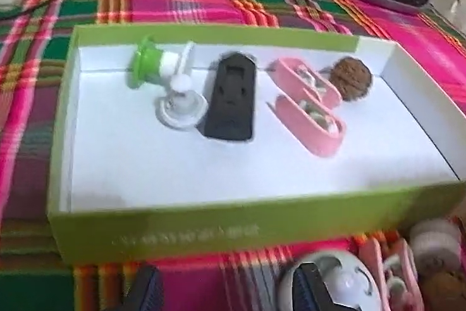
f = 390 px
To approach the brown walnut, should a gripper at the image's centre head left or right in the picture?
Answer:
right
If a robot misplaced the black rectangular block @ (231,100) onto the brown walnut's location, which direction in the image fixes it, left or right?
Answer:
left
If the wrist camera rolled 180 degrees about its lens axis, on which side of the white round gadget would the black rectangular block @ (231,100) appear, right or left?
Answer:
right
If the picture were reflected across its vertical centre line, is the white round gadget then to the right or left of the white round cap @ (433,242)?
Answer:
right
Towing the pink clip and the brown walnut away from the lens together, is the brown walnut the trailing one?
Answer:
no
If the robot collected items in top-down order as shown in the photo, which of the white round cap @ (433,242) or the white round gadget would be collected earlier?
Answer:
the white round cap
